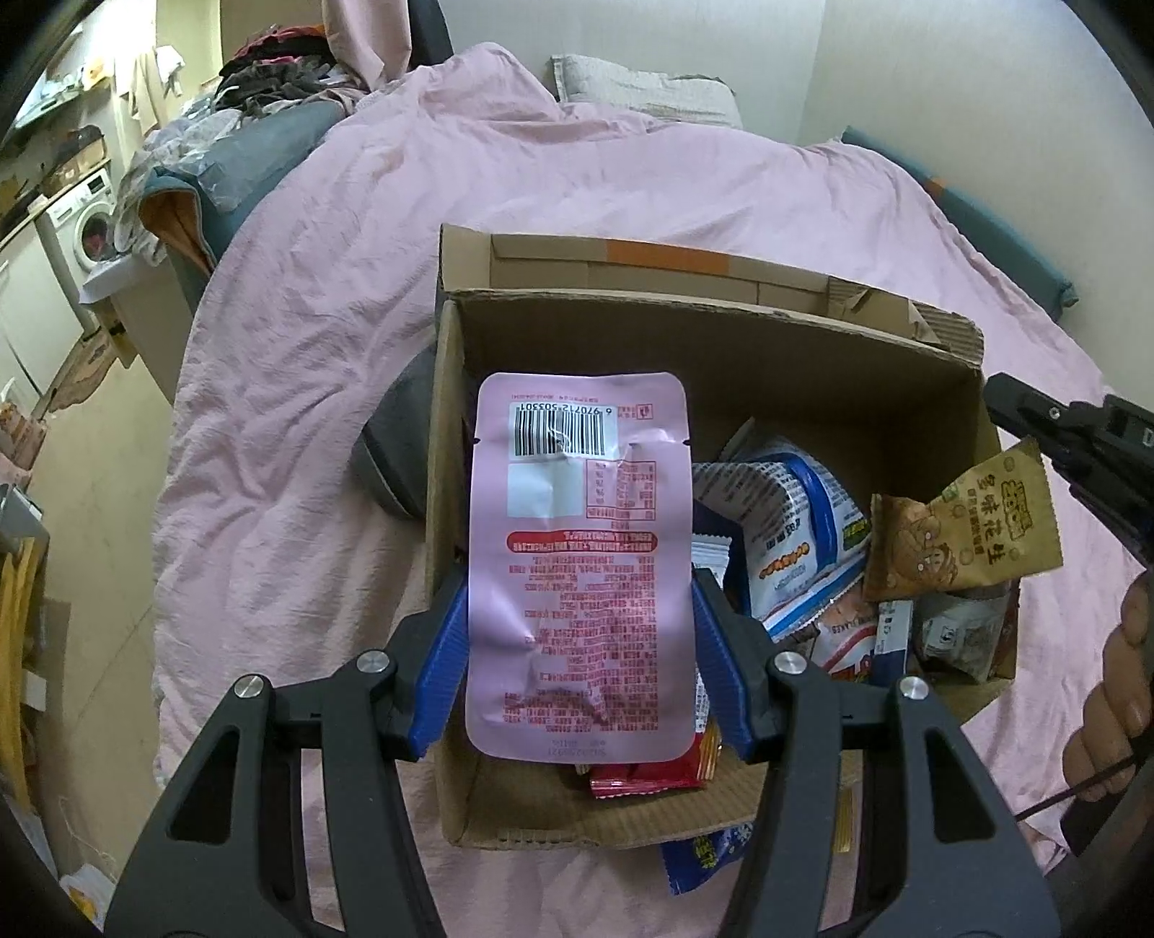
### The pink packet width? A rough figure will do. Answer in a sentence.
From the image, the width of the pink packet is estimated at 55 mm.

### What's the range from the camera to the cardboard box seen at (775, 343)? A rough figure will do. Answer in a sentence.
Along the camera's viewing axis, the cardboard box seen at (775, 343) is 170 mm out.

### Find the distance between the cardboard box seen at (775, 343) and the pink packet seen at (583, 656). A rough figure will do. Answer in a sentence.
Measured point to point, the cardboard box seen at (775, 343) and the pink packet seen at (583, 656) are 145 mm apart.

